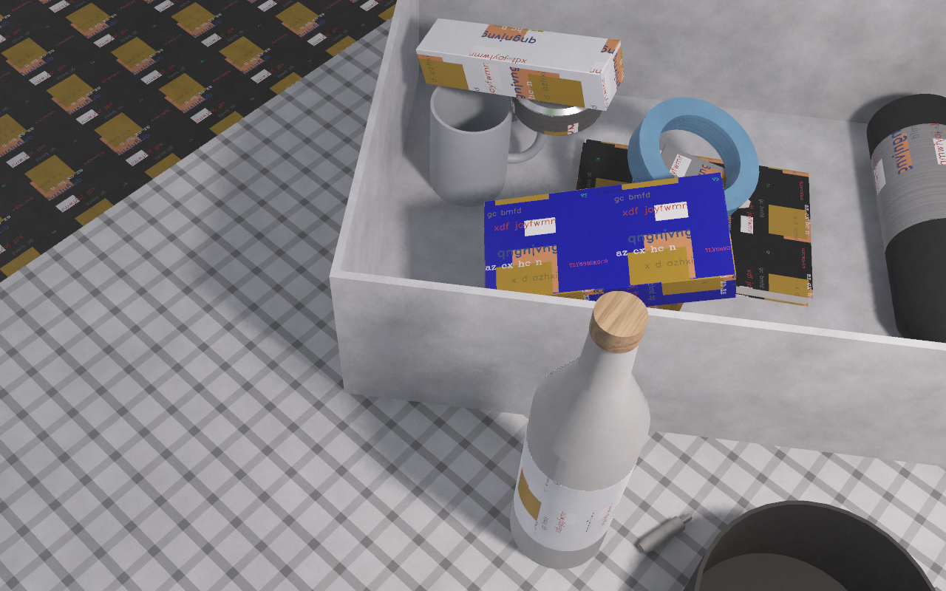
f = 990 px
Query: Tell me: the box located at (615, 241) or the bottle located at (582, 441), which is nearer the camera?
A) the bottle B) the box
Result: A
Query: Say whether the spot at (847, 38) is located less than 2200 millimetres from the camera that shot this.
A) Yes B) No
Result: A
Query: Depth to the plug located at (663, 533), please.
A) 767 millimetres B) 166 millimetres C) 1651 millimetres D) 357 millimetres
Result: A
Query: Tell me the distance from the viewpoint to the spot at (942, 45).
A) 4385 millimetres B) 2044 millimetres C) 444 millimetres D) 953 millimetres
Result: D
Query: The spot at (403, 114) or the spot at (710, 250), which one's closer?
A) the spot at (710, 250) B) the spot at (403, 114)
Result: A
